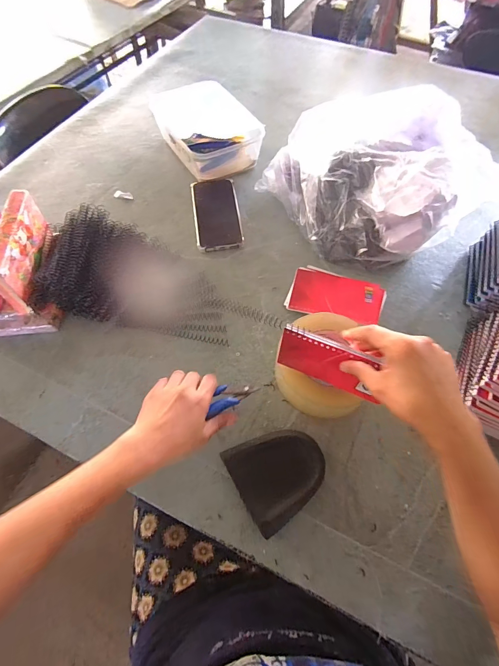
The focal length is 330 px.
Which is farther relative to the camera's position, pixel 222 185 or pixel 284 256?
pixel 222 185

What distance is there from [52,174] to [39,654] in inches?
57.24

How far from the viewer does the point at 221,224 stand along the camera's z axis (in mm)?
600

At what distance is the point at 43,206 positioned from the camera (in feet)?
2.071

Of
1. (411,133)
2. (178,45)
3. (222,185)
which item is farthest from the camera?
(178,45)

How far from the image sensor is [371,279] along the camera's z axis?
55.8cm

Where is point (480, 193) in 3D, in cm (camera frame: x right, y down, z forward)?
(36.4, -22.0, 52.6)

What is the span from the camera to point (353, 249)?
54.1 centimetres

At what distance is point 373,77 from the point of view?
899 millimetres

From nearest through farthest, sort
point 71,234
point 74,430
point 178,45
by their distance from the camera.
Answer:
point 74,430, point 71,234, point 178,45

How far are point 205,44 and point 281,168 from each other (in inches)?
27.22

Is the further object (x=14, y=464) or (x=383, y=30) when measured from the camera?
(x=383, y=30)

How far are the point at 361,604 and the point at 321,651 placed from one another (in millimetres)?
70

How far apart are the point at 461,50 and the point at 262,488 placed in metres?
2.425

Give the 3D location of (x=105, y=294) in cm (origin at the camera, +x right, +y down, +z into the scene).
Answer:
(-21.6, -5.8, 49.9)

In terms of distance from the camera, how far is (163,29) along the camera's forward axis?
1.569m

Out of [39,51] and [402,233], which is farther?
[39,51]

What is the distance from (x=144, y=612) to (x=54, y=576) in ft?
3.165

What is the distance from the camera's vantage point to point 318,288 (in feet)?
1.733

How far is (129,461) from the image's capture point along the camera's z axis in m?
0.316

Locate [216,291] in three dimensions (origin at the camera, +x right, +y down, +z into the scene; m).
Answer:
(-0.053, -0.067, 0.539)

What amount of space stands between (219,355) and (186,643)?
352mm

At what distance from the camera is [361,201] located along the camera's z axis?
0.539 meters
